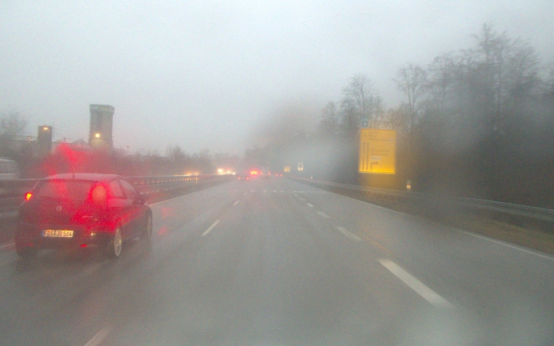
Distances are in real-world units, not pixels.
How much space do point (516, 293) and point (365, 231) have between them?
1415 inches

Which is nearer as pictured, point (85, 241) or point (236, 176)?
point (85, 241)

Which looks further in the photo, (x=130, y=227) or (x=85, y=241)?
(x=130, y=227)

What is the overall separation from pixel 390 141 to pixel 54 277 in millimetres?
37633

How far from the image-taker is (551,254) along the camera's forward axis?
406 inches

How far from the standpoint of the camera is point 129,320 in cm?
542

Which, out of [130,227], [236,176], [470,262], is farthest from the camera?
[236,176]

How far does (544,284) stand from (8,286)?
747 centimetres

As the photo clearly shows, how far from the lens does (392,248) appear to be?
4209 centimetres

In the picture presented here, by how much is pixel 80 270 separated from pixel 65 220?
72 cm

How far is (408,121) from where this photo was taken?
42.0 m

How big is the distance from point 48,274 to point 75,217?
0.81 meters

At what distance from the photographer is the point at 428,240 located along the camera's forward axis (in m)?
41.4

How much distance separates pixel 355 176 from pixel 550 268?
33.9 m

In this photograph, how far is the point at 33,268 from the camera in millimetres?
6986

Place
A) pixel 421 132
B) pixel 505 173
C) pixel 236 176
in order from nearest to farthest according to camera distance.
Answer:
1. pixel 505 173
2. pixel 421 132
3. pixel 236 176

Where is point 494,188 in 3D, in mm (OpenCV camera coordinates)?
(12505, 832, 29639)

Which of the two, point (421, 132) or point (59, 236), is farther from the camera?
point (421, 132)

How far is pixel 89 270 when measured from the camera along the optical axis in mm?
7381

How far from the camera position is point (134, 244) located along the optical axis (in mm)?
9735

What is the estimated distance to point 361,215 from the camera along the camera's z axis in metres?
42.5

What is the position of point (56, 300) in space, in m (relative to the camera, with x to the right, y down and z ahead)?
(-2.68, 1.47, 6.30)

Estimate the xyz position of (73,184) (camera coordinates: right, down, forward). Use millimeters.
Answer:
(-2915, 164, 7424)
